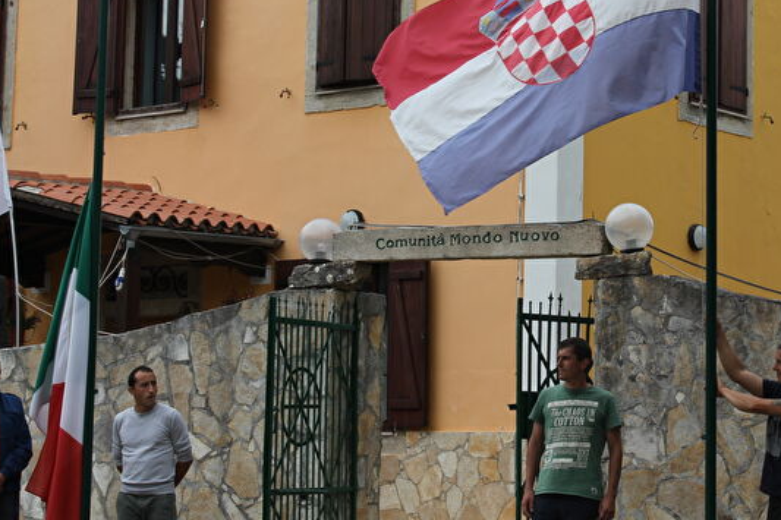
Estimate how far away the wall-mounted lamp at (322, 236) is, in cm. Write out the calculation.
Edges: (319, 217), (319, 260)
Actual span ≈ 29.6 cm
Span in pixels = 260 − 217 = 43 px
Focal length ≈ 1800 px
Distance = focal length × actual span ÷ span in pixels = 1800 × 29.6 ÷ 43 = 1239.1 cm
